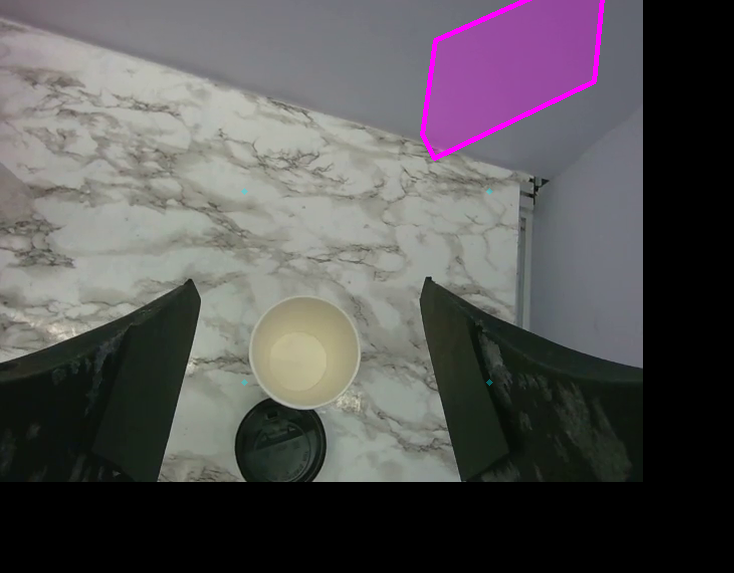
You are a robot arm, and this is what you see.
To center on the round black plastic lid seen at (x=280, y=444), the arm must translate left.
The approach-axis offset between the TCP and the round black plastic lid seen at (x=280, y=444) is 0.022 metres.
